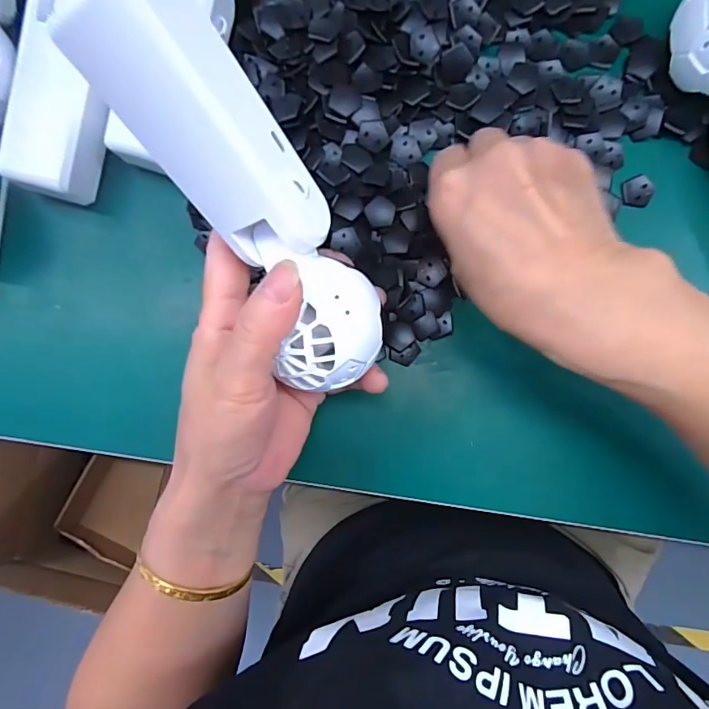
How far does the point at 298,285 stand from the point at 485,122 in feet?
0.59

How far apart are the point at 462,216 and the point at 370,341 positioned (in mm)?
69

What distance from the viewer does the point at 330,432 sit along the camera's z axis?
28.1 cm

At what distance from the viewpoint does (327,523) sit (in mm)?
419

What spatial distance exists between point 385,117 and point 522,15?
0.334 feet

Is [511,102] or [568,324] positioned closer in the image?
[568,324]

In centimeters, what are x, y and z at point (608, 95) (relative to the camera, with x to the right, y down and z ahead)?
(15.3, -15.4, 28.9)

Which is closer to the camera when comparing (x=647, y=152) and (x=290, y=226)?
(x=290, y=226)

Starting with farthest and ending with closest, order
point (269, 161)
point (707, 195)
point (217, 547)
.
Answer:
point (707, 195)
point (217, 547)
point (269, 161)

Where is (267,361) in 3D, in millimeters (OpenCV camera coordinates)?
(-36, 4, 201)

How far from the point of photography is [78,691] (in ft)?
0.81

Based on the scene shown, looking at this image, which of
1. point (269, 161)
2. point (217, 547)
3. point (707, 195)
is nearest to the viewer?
point (269, 161)

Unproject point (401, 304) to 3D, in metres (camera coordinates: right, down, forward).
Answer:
(0.029, -0.029, 0.284)

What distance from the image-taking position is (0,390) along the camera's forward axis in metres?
0.32

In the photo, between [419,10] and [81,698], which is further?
[419,10]

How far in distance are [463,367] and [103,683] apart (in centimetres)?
27.1

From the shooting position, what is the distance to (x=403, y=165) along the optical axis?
296mm

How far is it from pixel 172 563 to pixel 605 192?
0.32m

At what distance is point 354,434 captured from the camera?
11.29 inches

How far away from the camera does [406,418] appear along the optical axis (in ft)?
0.96

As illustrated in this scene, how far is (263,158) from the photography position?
0.19 metres

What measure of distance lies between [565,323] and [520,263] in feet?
0.10

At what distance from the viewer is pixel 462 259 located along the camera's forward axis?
21.6cm
